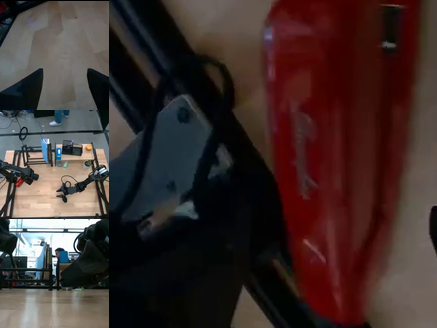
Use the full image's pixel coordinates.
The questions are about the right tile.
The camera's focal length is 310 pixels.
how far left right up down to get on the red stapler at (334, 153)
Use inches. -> That's 0.1 inches to the left and 0.9 inches up.
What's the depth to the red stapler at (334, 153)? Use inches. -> It's 4.4 inches away.
